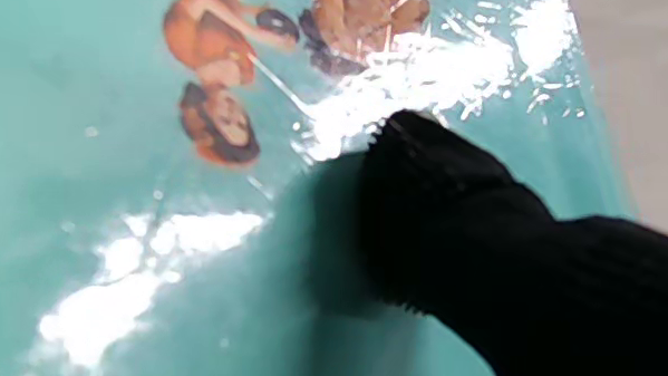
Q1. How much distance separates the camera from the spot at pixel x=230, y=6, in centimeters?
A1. I'd estimate 10.1 cm.

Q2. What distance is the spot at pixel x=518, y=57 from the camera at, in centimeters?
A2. 16.1 cm from the camera.

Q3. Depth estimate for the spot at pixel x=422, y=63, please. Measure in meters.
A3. Close to 0.131 m.

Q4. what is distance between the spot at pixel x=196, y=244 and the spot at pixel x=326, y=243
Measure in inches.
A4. Roughly 0.9 in.

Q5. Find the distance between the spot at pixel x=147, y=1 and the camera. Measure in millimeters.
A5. Depth: 91 mm.

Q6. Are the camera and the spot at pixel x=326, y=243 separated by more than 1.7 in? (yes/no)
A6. Yes

